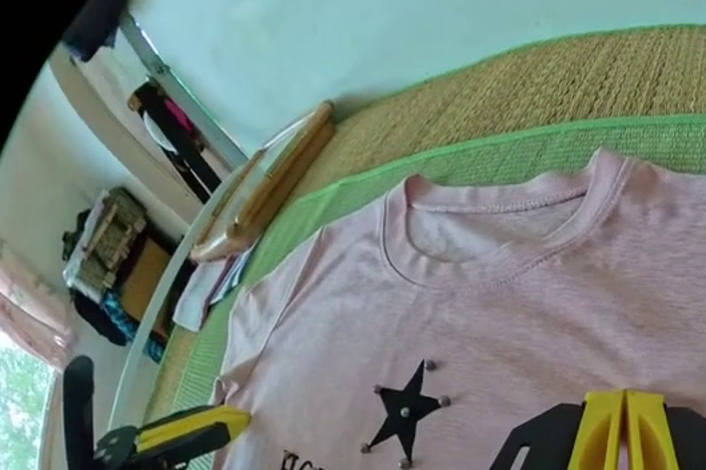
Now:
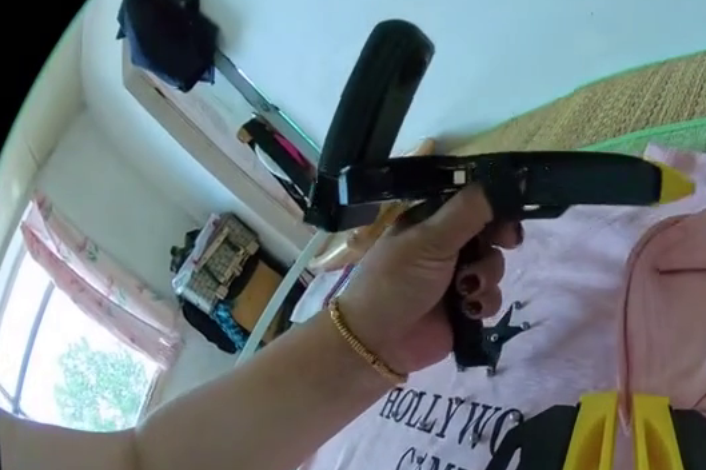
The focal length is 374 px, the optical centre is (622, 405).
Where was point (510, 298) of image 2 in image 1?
[418, 351]
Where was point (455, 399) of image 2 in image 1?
out of view
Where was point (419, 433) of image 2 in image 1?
out of view
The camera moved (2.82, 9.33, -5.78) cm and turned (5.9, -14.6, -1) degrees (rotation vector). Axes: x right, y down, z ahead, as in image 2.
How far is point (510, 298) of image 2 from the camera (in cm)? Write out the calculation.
In image 1: (418, 351)
Lens distortion: too large to triangulate
Estimated depth: about 35.9 cm
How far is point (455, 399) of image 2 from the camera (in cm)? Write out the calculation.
In image 1: out of view, so can't triangulate
Estimated depth: about 32.4 cm
